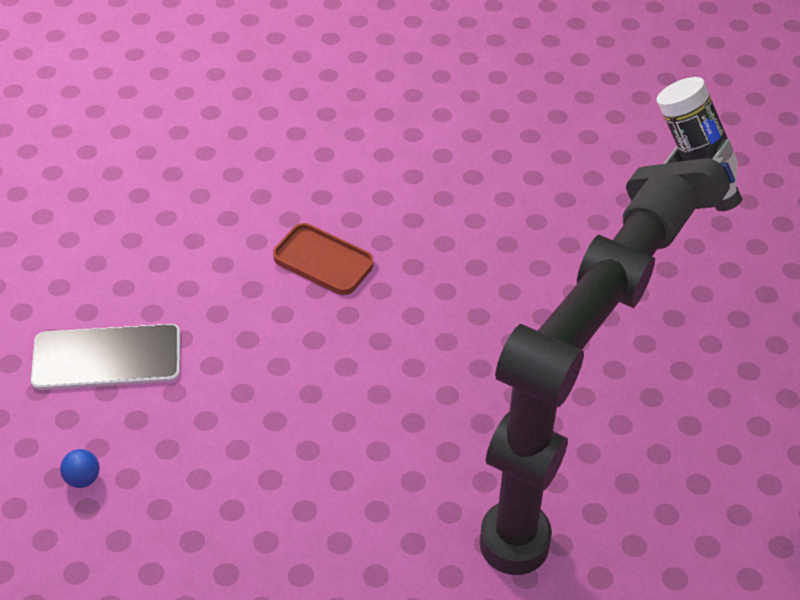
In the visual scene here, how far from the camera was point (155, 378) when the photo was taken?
5.216 ft

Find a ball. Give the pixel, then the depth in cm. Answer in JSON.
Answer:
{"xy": [79, 468], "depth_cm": 148.0}

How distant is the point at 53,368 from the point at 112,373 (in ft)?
0.214

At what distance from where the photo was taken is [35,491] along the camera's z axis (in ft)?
4.937

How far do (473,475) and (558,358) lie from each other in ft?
1.105

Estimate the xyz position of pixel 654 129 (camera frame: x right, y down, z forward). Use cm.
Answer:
(32.2, -21.6, 185.9)

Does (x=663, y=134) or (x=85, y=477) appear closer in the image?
(x=85, y=477)

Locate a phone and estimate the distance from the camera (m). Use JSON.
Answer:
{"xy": [106, 356], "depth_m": 1.608}

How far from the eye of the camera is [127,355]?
1609 millimetres

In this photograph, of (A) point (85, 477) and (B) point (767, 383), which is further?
(B) point (767, 383)

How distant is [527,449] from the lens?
1.304 meters

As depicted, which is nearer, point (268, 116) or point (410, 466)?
point (410, 466)

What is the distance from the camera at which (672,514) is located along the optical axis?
4.902ft

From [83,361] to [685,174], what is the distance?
26.50 inches

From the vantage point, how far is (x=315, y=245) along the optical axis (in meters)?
1.723

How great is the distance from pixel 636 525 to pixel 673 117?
1.364 feet

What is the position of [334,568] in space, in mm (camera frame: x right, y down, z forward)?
(-65, 265, 1451)

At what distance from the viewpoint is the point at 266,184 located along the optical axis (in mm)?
1790

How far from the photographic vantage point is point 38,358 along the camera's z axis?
1605 millimetres
